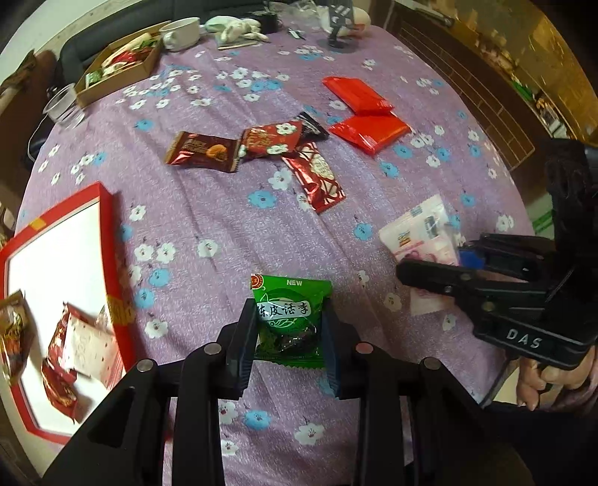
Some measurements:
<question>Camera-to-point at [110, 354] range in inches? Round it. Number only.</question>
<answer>6</answer>
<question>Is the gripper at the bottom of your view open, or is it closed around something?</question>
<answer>Closed around a green packet</answer>
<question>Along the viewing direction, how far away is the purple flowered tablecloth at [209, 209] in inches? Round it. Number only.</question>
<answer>8</answer>
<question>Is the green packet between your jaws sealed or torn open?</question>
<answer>It looks sealed.</answer>
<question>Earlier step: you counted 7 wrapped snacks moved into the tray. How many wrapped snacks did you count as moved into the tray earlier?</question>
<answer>I counted 7 wrapped snacks moved into the tray.</answer>
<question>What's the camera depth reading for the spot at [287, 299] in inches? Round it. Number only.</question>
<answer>4</answer>
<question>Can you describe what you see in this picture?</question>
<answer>Black gripper jaws hold a green snack packet over a table with a purple flowered cloth, with other wrapped snacks, a red-rimmed white tray and a second black gripper held by a hand nearby.</answer>
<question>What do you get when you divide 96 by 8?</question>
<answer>Twelve</answer>
